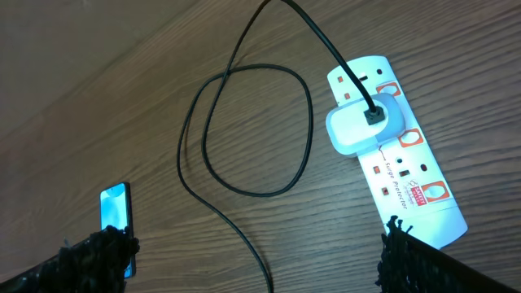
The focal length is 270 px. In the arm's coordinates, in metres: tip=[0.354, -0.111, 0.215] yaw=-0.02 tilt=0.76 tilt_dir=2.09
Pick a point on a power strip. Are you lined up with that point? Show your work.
Power strip: pixel (409, 188)
Going straight down, the gripper lands at: (349, 213)
Gap right in the image ≈ 0.061 m
Gap up in the image ≈ 0.025 m
Image right, in the arm's axes = (cos(yaw), sin(yaw)) = (cos(-0.02), sin(-0.02)) = (1.000, -0.020)
Image up, in the arm's axes = (-sin(yaw), cos(yaw)) = (0.020, 1.000)
Move = gap right × image right + gap up × image up = 0.061 × (1.000, -0.020) + 0.025 × (0.020, 1.000) = (0.061, 0.024) m
Goal = tip + move = (0.354, -0.111) + (0.061, 0.024) = (0.415, -0.087) m
Length of the move = √(0.061² + 0.024²) = 0.066 m
Lined up (within 0.02 m)? 0.066 ≥ 0.02, so no
